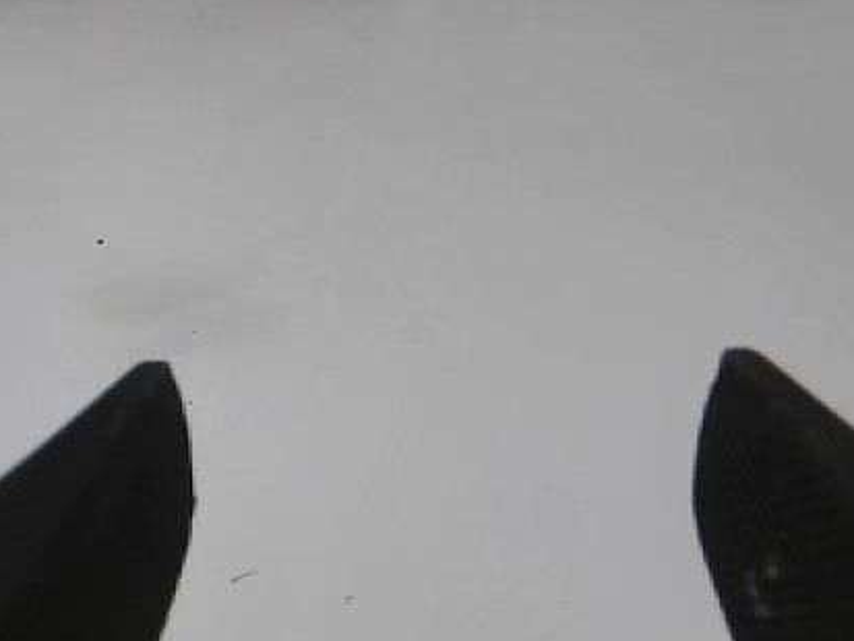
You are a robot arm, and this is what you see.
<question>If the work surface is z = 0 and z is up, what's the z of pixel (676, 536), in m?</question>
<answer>0.000 metres</answer>
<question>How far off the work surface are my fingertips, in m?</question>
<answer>0.193 metres</answer>
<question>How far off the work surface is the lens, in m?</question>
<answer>0.310 metres</answer>
